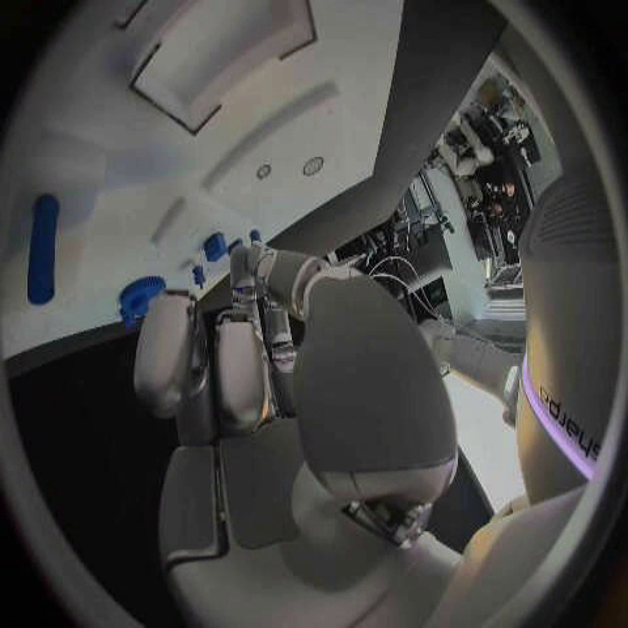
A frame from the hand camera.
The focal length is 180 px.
### Which object lies further away from the lens, point [200, 253] or point [334, 152]?
point [200, 253]

### Which object lies further away from the lens, point [459, 244] or point [463, 357]?
point [459, 244]

### Which object lies further away from the lens, point [190, 206] or point [178, 263]?
point [178, 263]

### So is point [403, 170] further from the camera than 99 mm, would you say?
Yes.

### How much distance lies between point [200, 253] and point [459, 244], point to point? Use millimetres. Digits only.
3189

### How far apart, point to point, are point [334, 152] and point [463, 357]? Use millimetres. Digits only.
466

### Give me the direct distance from point [403, 170] to point [178, 263]. Use millimetres. Digits only.
365

